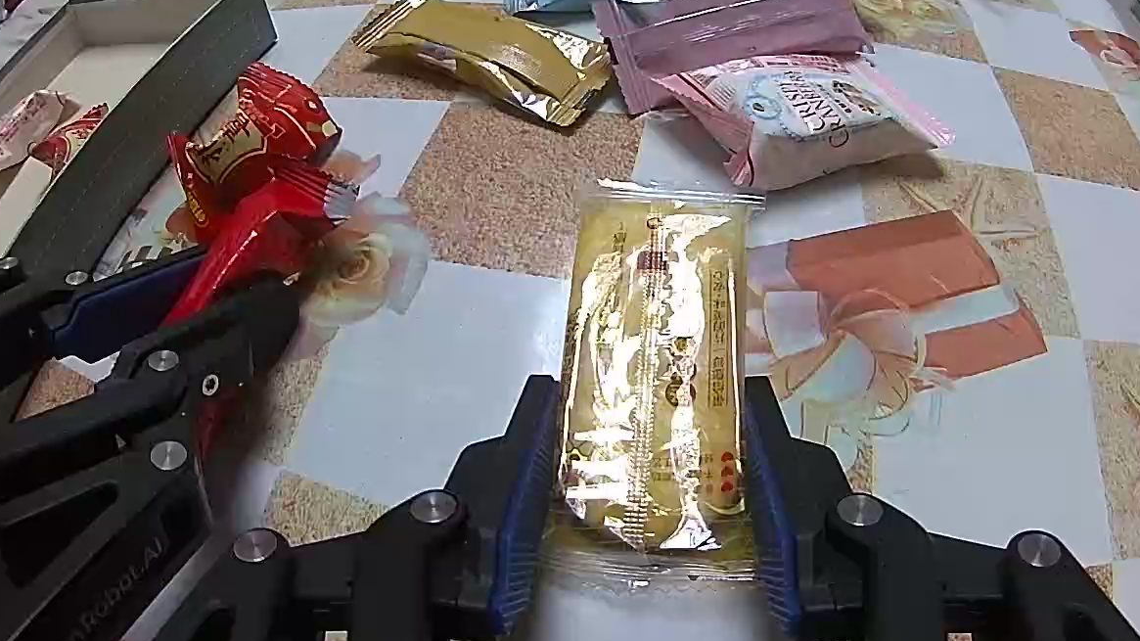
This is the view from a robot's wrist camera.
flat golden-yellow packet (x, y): (655, 355)
